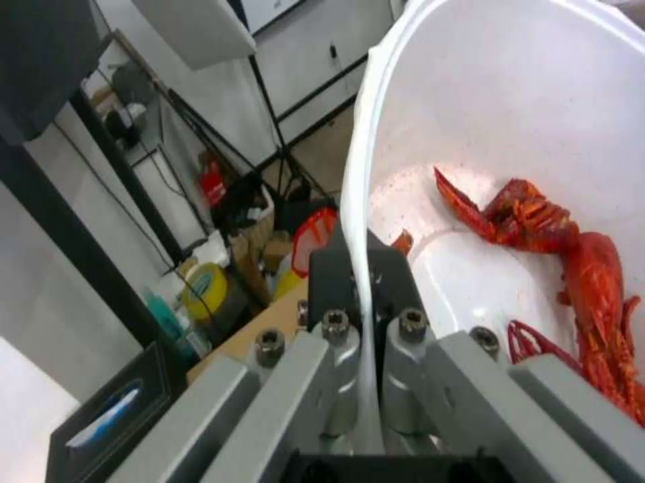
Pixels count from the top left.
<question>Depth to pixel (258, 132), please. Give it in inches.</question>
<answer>The distance from the camera to pixel (258, 132) is 105.3 inches.</answer>
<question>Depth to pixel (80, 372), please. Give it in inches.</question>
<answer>The distance from the camera to pixel (80, 372) is 24.9 inches.</answer>
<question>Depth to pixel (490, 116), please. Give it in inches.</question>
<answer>The distance from the camera to pixel (490, 116) is 8.3 inches.</answer>
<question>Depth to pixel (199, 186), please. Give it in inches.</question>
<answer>The distance from the camera to pixel (199, 186) is 85.9 inches.</answer>
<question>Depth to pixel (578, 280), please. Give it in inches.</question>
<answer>The distance from the camera to pixel (578, 280) is 7.7 inches.</answer>
